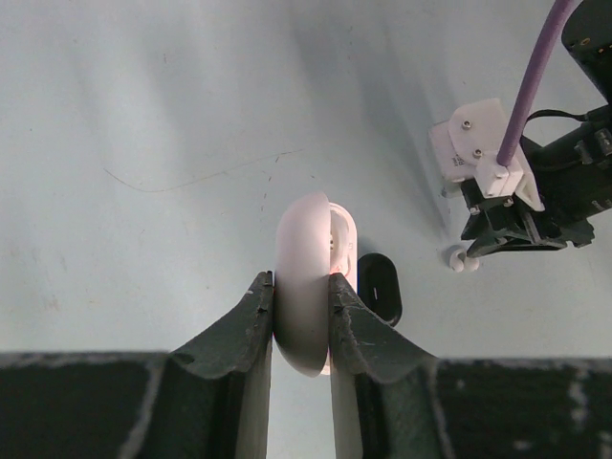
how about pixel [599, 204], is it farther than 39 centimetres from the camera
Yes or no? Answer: No
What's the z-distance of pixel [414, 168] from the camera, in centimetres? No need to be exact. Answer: About 40 centimetres
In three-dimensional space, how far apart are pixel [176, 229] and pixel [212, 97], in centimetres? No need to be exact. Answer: About 12 centimetres
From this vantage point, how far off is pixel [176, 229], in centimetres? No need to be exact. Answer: About 33 centimetres
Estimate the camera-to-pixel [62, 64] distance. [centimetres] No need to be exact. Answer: About 33 centimetres
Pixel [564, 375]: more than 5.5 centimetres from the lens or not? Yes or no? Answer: No
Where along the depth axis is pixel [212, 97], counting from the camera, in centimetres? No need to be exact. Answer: About 36 centimetres
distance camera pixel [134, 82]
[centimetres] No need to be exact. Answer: About 34 centimetres
